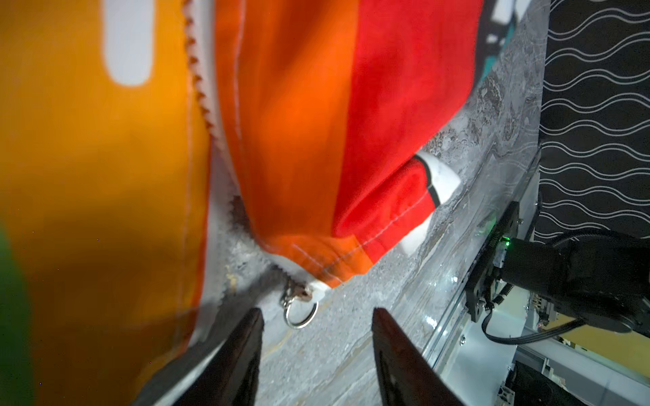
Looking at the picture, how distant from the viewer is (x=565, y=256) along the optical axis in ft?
0.953

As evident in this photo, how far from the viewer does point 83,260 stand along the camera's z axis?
2.46 inches

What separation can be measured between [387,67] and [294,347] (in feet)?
0.425

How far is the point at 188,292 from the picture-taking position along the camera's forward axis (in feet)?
0.272

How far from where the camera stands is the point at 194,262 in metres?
0.083

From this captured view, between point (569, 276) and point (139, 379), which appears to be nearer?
point (139, 379)

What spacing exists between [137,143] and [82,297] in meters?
0.044

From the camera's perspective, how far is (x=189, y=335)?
8.6cm

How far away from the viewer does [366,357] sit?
169 millimetres

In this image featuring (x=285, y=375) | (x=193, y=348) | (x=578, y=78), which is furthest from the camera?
(x=578, y=78)

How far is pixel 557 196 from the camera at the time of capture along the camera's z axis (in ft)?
1.672

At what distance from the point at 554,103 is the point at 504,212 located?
0.864 feet

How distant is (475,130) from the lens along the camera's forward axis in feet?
0.786

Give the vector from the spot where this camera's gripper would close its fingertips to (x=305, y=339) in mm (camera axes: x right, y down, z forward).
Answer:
(-8, 26, 32)

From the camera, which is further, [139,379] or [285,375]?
[285,375]

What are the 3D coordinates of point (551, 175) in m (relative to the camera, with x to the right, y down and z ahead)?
(0.513, -0.031, 0.501)

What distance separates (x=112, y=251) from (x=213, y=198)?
31 mm

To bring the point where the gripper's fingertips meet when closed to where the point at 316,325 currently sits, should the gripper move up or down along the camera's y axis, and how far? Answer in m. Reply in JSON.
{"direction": "down", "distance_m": 0.021}

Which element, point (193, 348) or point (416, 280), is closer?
point (193, 348)

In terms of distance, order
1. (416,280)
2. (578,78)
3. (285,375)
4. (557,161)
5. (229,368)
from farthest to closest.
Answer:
(557,161) > (578,78) > (416,280) > (285,375) > (229,368)

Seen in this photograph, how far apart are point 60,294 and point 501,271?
426 millimetres

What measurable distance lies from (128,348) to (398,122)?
0.358 feet

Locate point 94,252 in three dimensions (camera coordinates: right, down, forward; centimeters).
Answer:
(-6.3, 1.6, 6.4)

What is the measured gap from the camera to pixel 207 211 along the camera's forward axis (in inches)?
3.25

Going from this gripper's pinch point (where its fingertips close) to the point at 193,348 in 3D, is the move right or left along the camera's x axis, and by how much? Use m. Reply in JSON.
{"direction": "left", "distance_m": 0.048}

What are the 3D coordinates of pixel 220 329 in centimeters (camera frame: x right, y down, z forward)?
(-4.1, 5.3, 9.4)

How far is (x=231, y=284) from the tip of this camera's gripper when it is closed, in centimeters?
3.9
